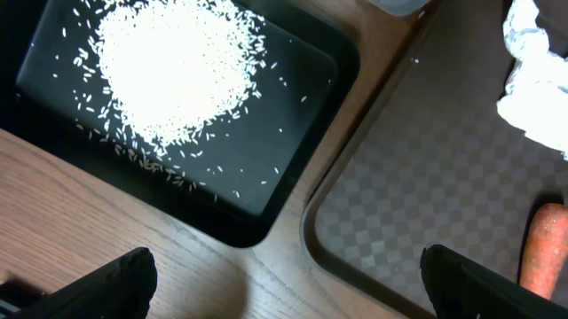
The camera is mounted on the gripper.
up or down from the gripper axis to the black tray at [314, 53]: up
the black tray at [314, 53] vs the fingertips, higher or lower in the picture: higher
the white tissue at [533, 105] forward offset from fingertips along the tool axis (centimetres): 16.8
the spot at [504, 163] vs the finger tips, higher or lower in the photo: higher
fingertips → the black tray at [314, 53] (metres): 0.199
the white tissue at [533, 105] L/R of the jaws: right
